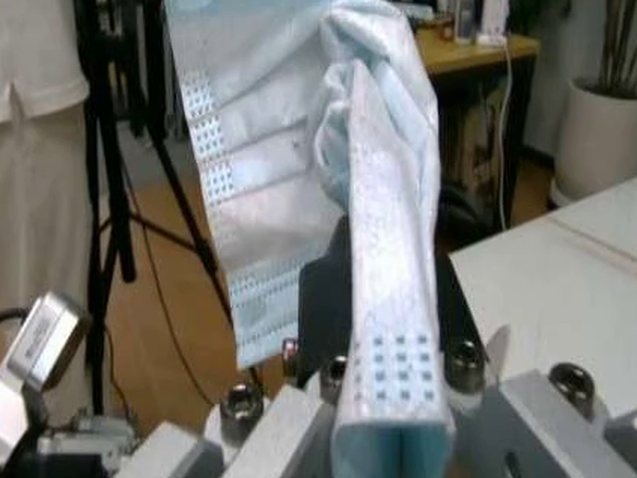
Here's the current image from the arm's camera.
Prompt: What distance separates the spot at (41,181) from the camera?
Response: It's roughly 78.7 centimeters from the lens.

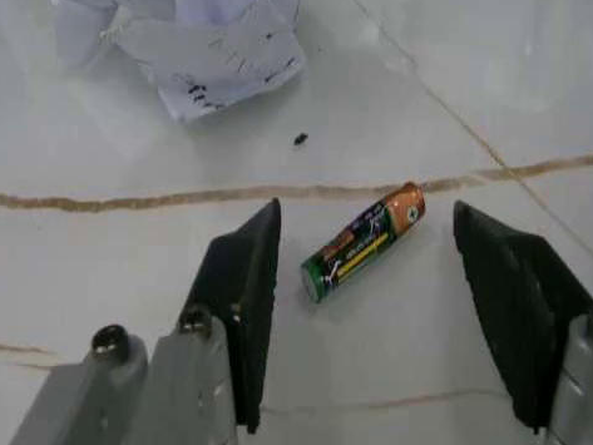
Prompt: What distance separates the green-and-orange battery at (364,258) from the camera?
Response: It's roughly 13.0 centimeters from the lens.

